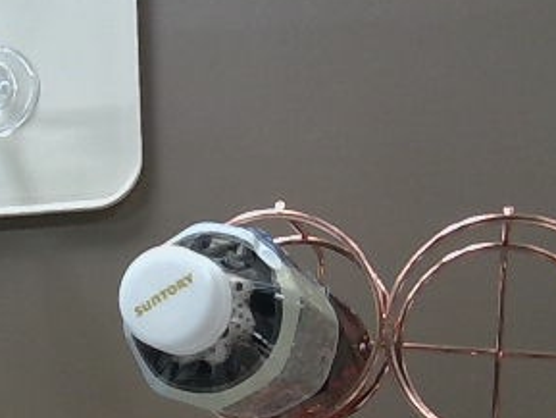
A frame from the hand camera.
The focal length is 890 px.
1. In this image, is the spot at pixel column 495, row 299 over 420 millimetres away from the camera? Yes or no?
Yes.
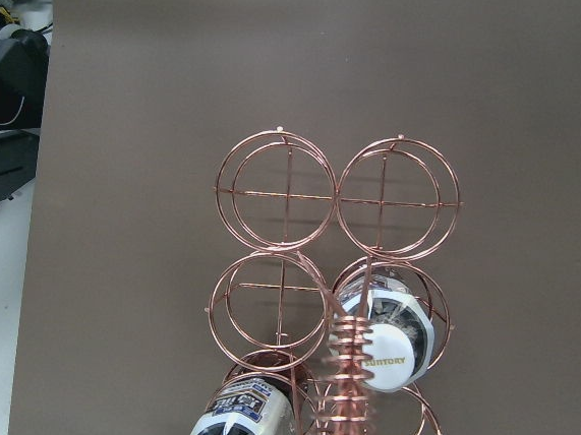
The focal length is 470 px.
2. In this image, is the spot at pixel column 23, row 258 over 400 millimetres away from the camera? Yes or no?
Yes.
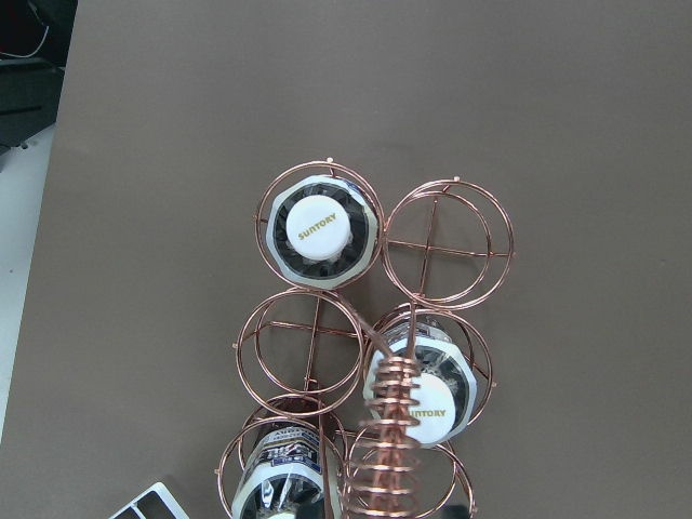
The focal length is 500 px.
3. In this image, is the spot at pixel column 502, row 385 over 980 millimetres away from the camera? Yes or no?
No.
